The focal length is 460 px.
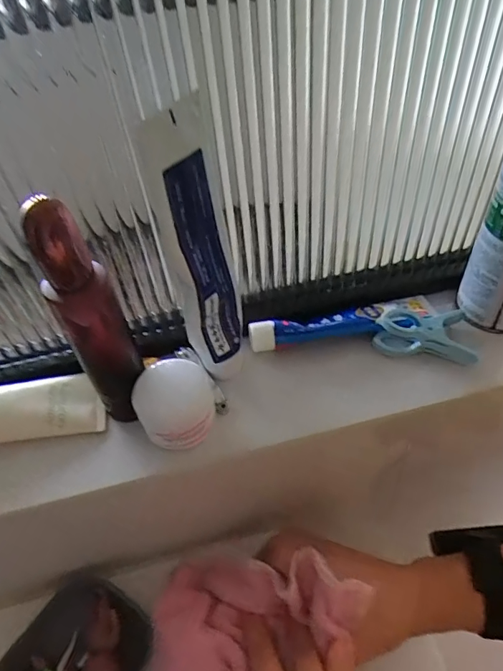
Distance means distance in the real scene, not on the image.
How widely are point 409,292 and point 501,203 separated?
0.391 feet

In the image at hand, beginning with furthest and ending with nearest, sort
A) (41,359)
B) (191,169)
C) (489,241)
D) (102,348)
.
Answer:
1. (41,359)
2. (489,241)
3. (102,348)
4. (191,169)

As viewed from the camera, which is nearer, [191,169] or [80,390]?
[191,169]

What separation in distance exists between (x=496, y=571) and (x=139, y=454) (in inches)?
11.50

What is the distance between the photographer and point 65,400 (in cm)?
37.2

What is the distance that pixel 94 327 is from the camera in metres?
0.31

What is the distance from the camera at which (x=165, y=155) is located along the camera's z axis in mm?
255

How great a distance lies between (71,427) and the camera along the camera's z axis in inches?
14.21

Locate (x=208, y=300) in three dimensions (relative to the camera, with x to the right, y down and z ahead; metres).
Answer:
(-0.031, -0.025, 0.333)

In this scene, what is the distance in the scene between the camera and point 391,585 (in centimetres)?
35.6

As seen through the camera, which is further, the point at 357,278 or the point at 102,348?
the point at 357,278

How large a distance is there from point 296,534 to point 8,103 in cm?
102.9

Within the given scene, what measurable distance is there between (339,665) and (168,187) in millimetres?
339

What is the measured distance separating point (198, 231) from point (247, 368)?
13.2 centimetres

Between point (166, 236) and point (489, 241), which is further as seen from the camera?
point (489, 241)

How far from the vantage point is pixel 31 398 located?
14.38 inches

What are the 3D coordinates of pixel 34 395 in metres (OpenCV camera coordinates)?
(-0.174, 0.048, 0.368)

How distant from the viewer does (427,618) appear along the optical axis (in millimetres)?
344

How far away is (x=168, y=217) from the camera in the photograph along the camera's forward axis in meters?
0.28

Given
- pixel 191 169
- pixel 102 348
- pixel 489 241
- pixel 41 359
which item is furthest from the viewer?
pixel 41 359

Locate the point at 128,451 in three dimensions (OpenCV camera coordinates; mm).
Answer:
(-95, 90, 354)

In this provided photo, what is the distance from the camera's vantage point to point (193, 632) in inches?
14.11

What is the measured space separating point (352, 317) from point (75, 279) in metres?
0.23
